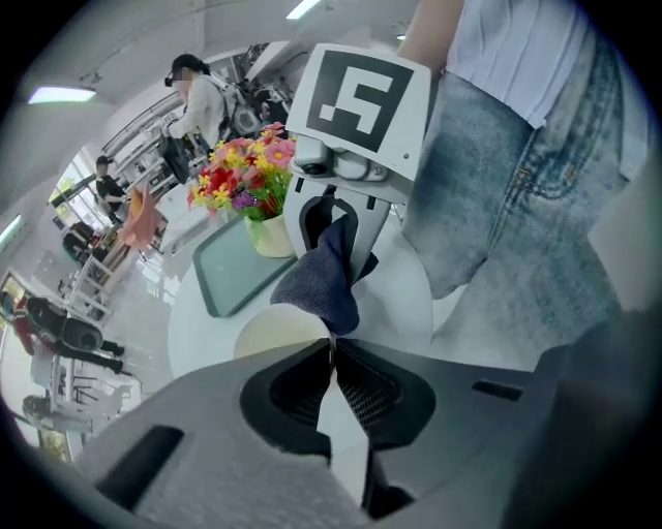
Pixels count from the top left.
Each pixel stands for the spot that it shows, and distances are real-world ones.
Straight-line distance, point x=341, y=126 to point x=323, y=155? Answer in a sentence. As the crow flies, point x=341, y=126 to point x=323, y=155 is 0.8 in.
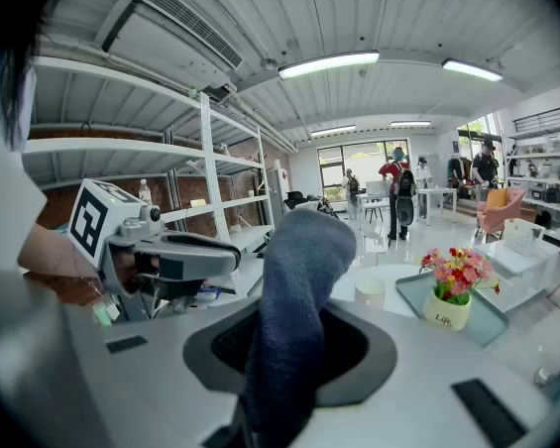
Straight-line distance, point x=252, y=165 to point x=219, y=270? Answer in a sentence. As the crow flies, point x=252, y=165 to point x=219, y=270 is 68.6 in.
